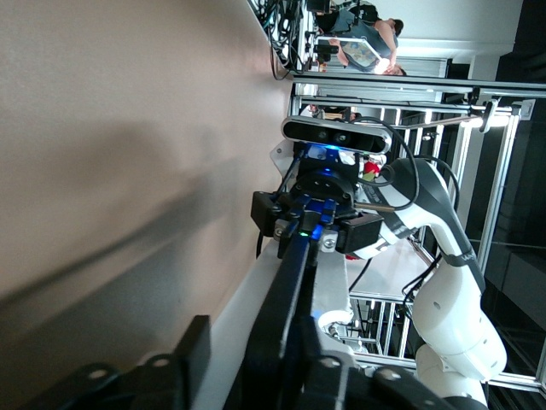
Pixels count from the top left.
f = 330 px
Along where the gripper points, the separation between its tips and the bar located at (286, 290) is 1 centimeter.
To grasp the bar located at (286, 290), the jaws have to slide right.
